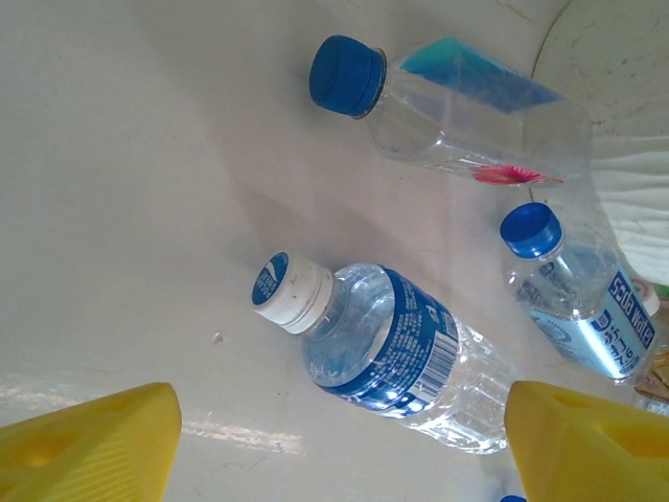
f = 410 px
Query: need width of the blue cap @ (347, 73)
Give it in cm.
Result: Maybe 3.2 cm.
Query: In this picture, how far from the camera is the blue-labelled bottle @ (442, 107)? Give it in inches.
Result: 7.0 in from the camera.
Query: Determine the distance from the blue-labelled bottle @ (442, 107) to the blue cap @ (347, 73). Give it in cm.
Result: Close to 4.4 cm.
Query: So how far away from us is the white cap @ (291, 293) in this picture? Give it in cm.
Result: Approximately 15.9 cm.
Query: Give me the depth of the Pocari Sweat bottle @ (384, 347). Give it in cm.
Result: Depth: 16.4 cm.
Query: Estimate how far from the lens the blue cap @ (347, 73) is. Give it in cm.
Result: The blue cap @ (347, 73) sits about 16.7 cm away.
